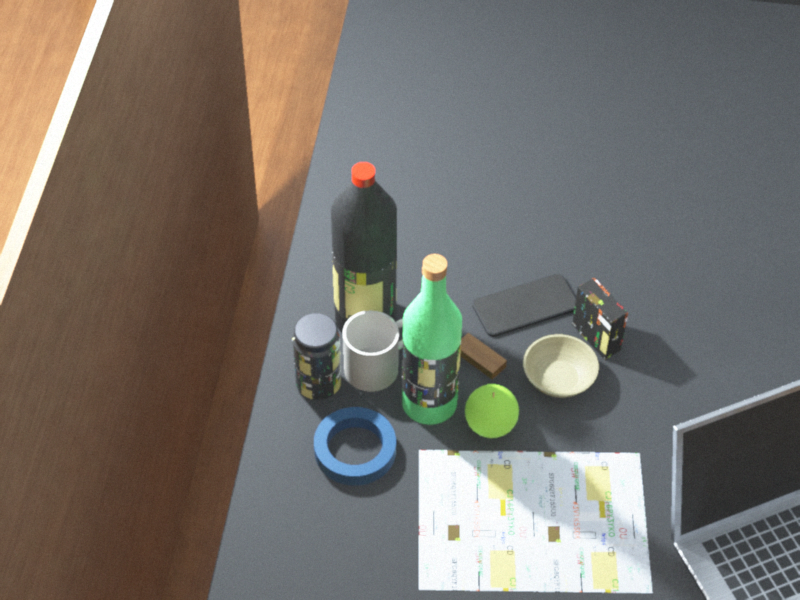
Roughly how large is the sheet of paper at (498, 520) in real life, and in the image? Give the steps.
Actual size ≈ 29.6 cm
Edge pixels: (419, 519), (645, 523)
Apparent size = √((645 − 419)² + (523 − 519)²) = 226 px
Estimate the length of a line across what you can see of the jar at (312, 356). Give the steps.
Actual size ≈ 6.0 cm
Edge pixels: (294, 357), (339, 355)
Apparent size = √((339 − 294)² + (357 − 355)²) = 45 px
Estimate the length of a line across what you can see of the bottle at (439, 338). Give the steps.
Actual size ≈ 7.4 cm
Edge pixels: (403, 338), (460, 339)
Apparent size = √((460 − 403)² + (339 − 338)²) = 57 px
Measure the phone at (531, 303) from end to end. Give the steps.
Actual size ≈ 14.4 cm
Edge pixels: (479, 319), (571, 291)
Apparent size = √((571 − 479)² + (319 − 291)²) = 96 px
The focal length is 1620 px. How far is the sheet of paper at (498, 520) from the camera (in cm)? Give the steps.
Depth = focal length × actual size ÷ apparent size = 1620 × 29.6 ÷ 226 = 212.2 cm
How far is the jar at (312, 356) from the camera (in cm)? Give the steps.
Depth = focal length × actual size ÷ apparent size = 1620 × 6.0 ÷ 45 = 216.0 cm
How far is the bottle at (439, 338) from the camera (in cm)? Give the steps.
Depth = focal length × actual size ÷ apparent size = 1620 × 7.4 ÷ 57 = 210.3 cm
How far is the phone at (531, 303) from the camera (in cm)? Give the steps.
Depth = focal length × actual size ÷ apparent size = 1620 × 14.4 ÷ 96 = 243.0 cm
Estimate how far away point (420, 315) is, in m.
2.057
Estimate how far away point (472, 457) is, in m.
2.183
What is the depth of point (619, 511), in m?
2.133
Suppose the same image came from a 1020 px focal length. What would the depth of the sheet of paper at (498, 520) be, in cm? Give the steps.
Depth = focal length × actual size ÷ apparent size = 1020 × 29.6 ÷ 226 = 133.6 cm
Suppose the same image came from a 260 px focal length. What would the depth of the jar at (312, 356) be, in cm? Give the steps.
Depth = focal length × actual size ÷ apparent size = 260 × 6.0 ÷ 45 = 34.7 cm
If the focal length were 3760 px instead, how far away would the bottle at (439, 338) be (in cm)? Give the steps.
Depth = focal length × actual size ÷ apparent size = 3760 × 7.4 ÷ 57 = 488.1 cm
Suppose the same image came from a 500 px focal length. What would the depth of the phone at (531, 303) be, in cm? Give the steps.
Depth = focal length × actual size ÷ apparent size = 500 × 14.4 ÷ 96 = 75.0 cm
